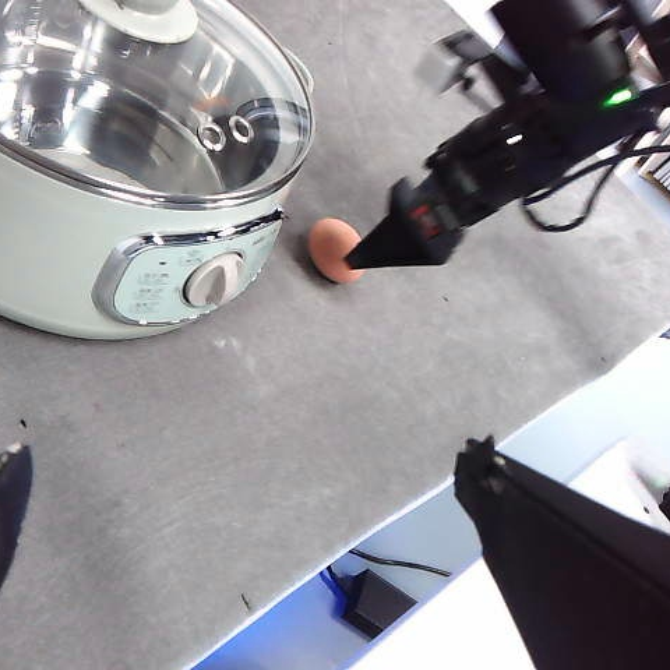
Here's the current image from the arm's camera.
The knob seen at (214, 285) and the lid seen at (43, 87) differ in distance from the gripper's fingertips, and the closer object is the knob.
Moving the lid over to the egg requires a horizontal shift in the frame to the right.
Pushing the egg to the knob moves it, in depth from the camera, closer
